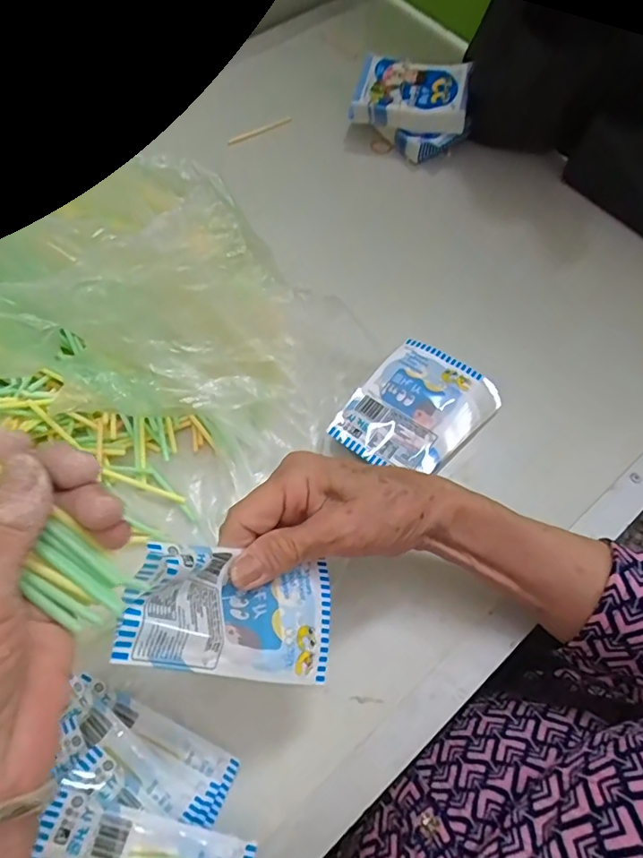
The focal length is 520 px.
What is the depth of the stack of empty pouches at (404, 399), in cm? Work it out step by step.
Opposite edges: (462, 363), (367, 463)
Physical size ≈ 9.9 cm
Size in the image = √((462 - 367)² + (463 - 363)²) = 138 px
Distance = focal length × physical size / size in the image = 520 × 9.9 / 138 = 37.3 cm
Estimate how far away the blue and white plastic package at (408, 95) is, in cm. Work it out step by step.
Opposite edges: (354, 92), (466, 102)
Physical size ≈ 10.8 cm
Size in the image = √((466 - 354)² + (102 - 92)²) = 112 px
Distance = focal length × physical size / size in the image = 520 × 10.8 / 112 = 50.1 cm
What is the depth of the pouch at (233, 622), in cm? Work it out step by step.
Opposite edges: (123, 600), (329, 625)
Physical size ≈ 9.5 cm
Size in the image = √((329 - 123)² + (625 - 600)²) = 208 px
Distance = focal length × physical size / size in the image = 520 × 9.5 / 208 = 23.8 cm
